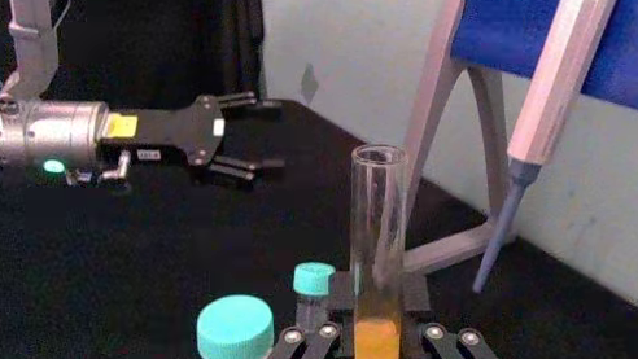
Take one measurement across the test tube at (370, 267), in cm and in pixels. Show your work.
Real span ~ 1.5 cm
Opposite edges: (351, 267), (402, 268)
Span in the image = sqrt((402 - 351)**2 + (268 - 267)**2) = 51 px
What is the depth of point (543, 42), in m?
0.331
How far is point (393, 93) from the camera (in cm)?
69.6
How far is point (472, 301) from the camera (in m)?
0.435
